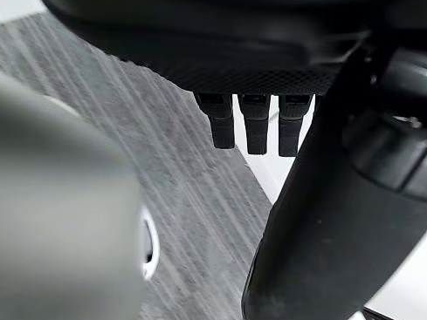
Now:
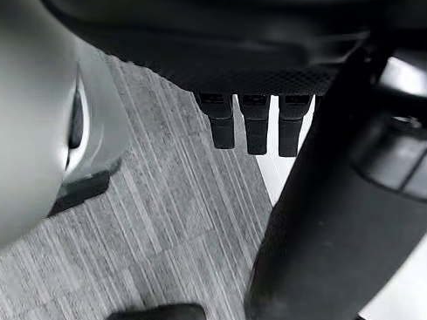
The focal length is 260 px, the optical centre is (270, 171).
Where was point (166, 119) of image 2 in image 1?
[168, 167]
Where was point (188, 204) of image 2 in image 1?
[205, 243]
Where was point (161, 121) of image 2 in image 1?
[164, 170]
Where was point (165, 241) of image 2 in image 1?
[191, 283]
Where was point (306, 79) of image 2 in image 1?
on the gripper
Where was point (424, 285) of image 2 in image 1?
out of view
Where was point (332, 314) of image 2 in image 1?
on the gripper
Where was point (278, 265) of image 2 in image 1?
on the gripper
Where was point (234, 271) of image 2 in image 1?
hidden
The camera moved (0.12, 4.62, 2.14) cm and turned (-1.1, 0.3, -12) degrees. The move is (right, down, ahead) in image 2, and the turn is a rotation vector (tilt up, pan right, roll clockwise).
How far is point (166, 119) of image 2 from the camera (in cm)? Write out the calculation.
Same point in image 1: (168, 167)
Lens distortion: small
Without the rotation = (168, 167) rotated by (1.1, -0.3, 12) degrees = (170, 141)
Disparity in y = 141 - 119 = 22 px
Pixels from centre = 141 - 171 = -30 px
Depth = (focal length * move down - pixels from centre * move ahead) / disparity = (260 * 4.62 - (-30) * 2.14) / 22 = (1201.2 - (-64.2)) / 22 = 1265.4 / 22 = 57.5 cm
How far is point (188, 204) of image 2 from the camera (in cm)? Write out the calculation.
Same point in image 1: (205, 243)
Lens distortion: small
Without the rotation = (205, 243) rotated by (1.1, -0.3, 12) degrees = (191, 223)
Disparity in y = 223 - 204 = 19 px
Pixels from centre = 223 - 171 = 52 px
Depth = (focal length * move down - pixels from centre * move ahead) / disparity = (260 * 4.62 - 52 * 2.14) / 19 = (1201.2 - 111.28) / 19 = 1089.92 / 19 = 57.4 cm
